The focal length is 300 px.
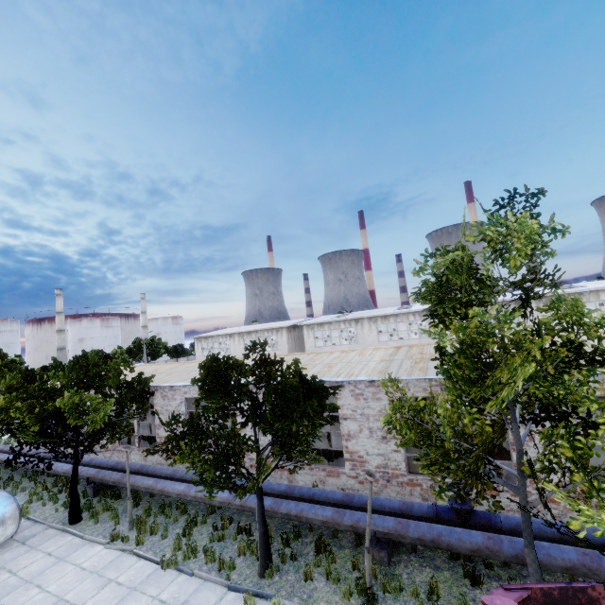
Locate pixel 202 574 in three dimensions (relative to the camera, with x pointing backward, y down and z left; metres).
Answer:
(-9.53, 8.56, 3.14)

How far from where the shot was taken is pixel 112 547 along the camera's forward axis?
37.4 feet

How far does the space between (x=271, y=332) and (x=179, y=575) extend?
31668 millimetres

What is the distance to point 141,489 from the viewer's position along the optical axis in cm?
1400

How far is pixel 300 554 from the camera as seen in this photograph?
1010cm

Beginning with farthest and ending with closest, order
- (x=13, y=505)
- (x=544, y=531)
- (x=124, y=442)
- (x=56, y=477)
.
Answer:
(x=124, y=442)
(x=56, y=477)
(x=13, y=505)
(x=544, y=531)

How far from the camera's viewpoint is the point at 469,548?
8219mm

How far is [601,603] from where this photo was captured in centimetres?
454

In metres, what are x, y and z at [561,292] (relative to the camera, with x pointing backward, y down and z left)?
(-27.38, -0.90, -23.40)

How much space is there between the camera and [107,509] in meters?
14.1

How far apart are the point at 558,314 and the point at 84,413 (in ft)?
53.3

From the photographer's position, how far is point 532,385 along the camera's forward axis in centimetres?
555

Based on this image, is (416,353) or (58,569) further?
(416,353)

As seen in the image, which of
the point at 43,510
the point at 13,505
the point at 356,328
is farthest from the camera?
the point at 356,328

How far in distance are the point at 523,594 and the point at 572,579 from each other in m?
5.81

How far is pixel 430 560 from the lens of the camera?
9258 mm

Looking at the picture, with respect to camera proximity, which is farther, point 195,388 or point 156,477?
point 195,388

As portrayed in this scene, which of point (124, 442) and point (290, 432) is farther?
point (124, 442)

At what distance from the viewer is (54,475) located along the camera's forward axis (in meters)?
18.9

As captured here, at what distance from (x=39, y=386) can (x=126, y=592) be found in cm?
830

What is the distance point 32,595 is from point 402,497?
13.0m

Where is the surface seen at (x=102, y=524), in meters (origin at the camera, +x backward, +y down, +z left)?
(-13.16, 9.65, 8.70)

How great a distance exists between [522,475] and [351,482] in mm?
7989
